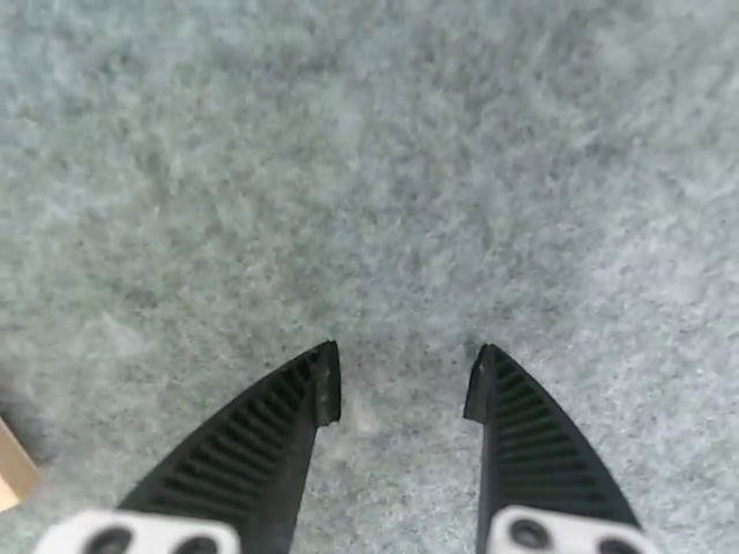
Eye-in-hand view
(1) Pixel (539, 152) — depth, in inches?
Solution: 4.3
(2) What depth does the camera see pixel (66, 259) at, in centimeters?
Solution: 11.4
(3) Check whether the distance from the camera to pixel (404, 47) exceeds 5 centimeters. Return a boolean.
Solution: True
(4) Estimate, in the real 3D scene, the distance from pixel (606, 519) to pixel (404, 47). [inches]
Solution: 3.5
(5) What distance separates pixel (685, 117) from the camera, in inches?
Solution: 4.3
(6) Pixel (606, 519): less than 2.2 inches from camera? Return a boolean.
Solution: False
